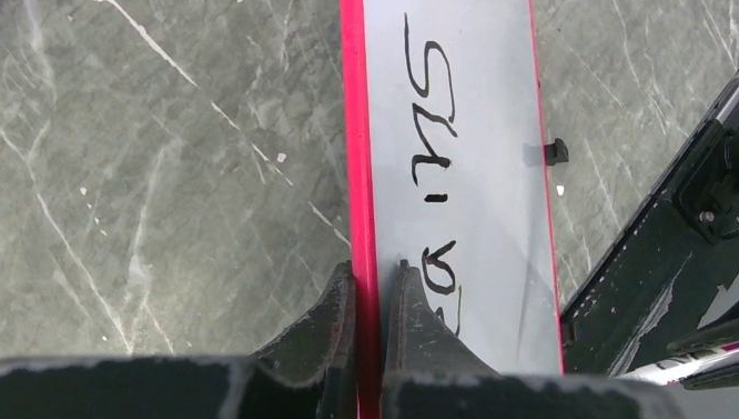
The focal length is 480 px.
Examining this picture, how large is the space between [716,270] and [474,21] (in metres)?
0.405

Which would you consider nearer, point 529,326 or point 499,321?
point 499,321

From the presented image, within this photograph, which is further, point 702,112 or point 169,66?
point 702,112

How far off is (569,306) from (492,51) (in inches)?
10.24

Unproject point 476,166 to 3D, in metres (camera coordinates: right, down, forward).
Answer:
(0.048, -0.019, 0.210)

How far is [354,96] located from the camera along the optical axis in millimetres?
137

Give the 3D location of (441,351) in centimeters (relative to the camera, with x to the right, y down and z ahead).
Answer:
(1.2, 2.4, 8.0)

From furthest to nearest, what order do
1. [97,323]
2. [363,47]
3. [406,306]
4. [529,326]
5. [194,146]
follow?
[194,146] > [97,323] > [529,326] > [363,47] > [406,306]

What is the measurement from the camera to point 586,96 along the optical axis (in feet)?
1.443

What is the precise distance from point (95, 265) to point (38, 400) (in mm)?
319

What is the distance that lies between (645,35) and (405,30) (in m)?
0.423

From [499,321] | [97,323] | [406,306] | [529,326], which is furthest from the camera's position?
[97,323]

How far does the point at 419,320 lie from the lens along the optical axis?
0.313 feet

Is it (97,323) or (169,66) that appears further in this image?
(169,66)

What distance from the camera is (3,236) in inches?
11.99

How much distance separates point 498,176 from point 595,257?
242 mm

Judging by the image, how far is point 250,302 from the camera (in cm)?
33.7

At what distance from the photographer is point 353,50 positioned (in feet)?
0.458

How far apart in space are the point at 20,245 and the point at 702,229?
0.564m

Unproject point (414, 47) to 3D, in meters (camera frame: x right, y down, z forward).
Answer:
(0.016, -0.058, 0.172)

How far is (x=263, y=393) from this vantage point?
0.041 metres

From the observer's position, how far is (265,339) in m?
0.337

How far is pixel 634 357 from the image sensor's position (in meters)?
0.414
